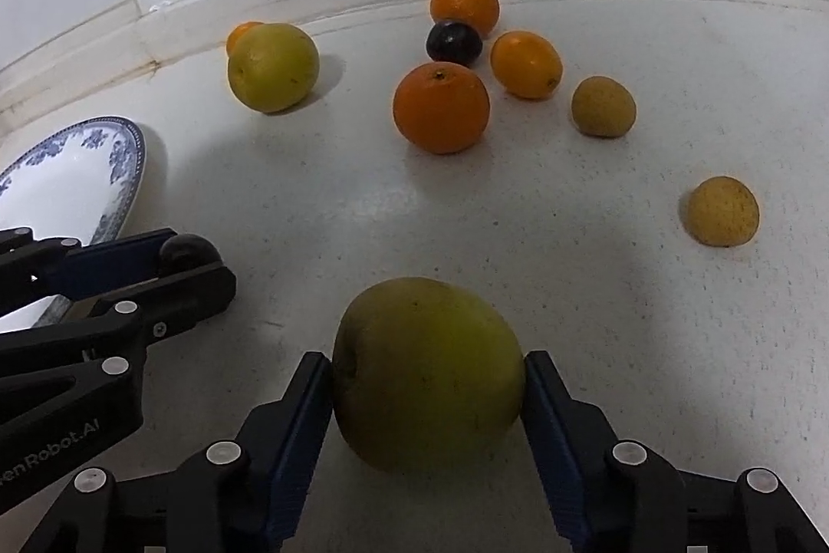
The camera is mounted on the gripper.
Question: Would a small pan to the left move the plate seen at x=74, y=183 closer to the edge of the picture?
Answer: no

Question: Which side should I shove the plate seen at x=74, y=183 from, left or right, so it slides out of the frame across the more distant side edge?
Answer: left

